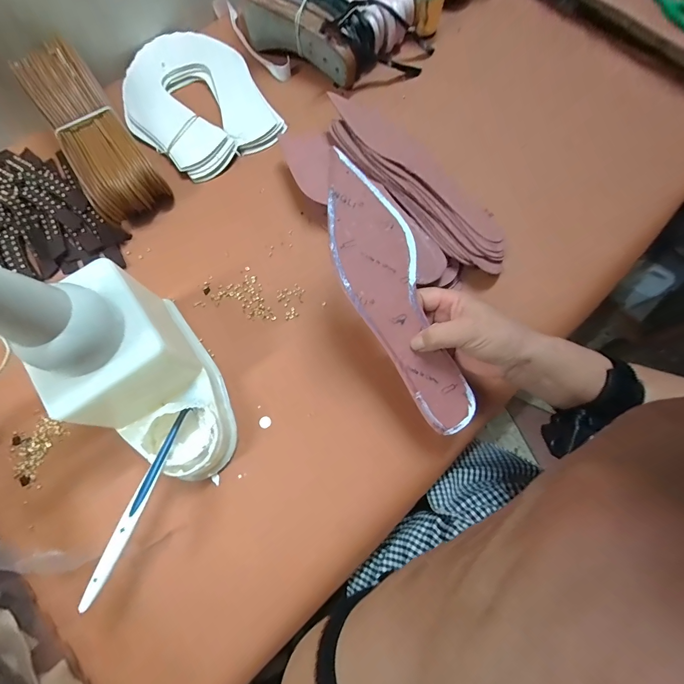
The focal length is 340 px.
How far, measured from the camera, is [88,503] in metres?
0.340

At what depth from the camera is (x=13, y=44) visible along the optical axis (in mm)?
419

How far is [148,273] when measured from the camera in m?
0.412

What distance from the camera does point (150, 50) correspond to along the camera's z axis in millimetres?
494

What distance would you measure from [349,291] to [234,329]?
0.167 m

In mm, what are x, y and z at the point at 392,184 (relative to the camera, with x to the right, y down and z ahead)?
(60, -185, 396)

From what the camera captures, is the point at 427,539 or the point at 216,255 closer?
the point at 427,539

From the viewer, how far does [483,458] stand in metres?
0.463

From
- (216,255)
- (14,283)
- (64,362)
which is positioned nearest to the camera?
(14,283)

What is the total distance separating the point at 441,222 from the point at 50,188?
0.489 m

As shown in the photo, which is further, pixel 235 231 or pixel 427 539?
pixel 235 231

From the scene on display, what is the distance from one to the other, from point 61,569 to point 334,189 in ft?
1.394

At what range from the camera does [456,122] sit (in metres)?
0.548

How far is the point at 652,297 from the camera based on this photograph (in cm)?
95.0

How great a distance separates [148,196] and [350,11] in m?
0.363

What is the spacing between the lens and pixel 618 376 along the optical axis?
28.5cm

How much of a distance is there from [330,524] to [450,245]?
0.342 metres

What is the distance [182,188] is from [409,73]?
1.218 feet

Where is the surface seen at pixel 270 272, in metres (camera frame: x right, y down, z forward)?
(-0.087, -0.085, 0.411)

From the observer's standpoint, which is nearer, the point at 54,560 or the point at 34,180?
the point at 54,560

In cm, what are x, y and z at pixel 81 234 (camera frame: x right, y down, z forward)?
(-32.4, -13.3, 41.9)

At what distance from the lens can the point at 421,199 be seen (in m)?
0.395

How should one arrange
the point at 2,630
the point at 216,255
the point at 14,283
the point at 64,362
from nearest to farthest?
the point at 14,283 → the point at 64,362 → the point at 2,630 → the point at 216,255
